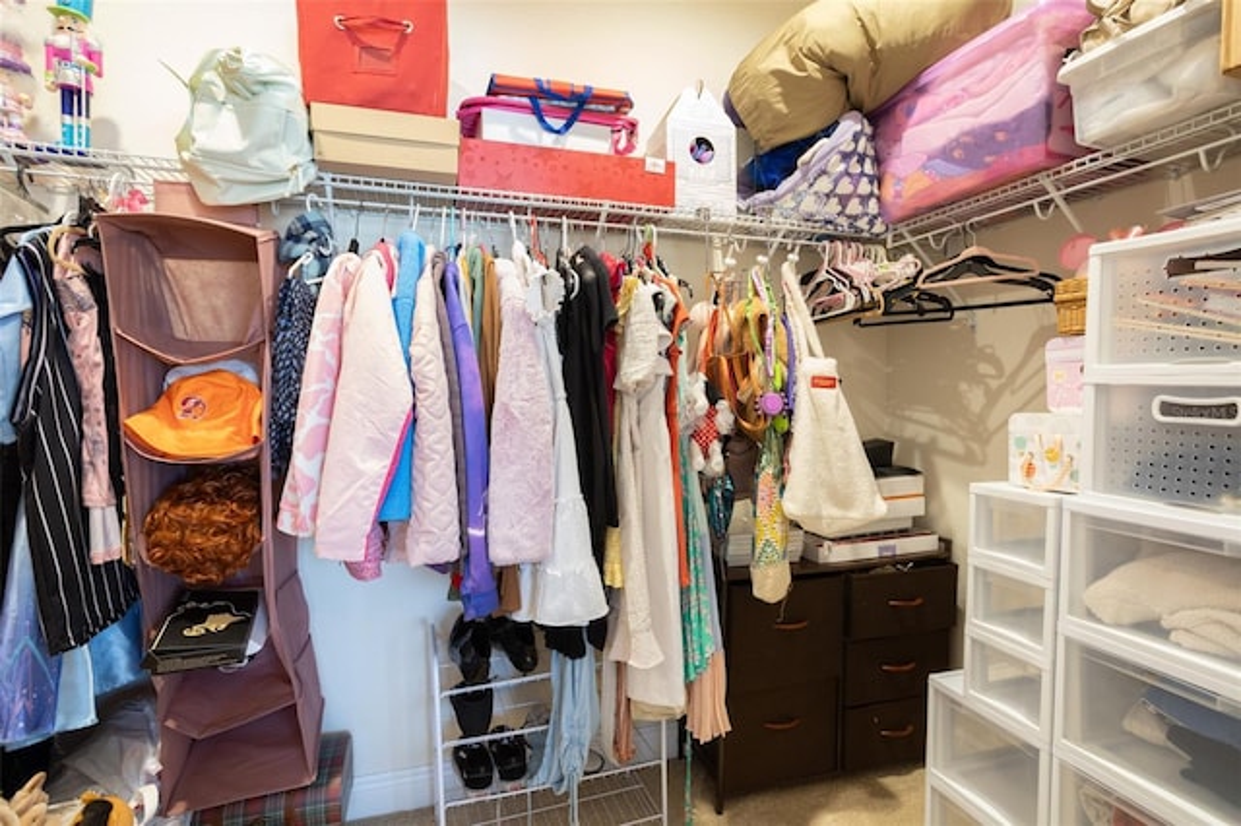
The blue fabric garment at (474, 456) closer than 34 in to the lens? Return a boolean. false
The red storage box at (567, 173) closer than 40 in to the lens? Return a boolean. false
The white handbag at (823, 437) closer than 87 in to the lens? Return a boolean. true
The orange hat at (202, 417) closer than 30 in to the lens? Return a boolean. false
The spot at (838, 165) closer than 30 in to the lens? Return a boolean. false
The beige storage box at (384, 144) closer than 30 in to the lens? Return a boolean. false
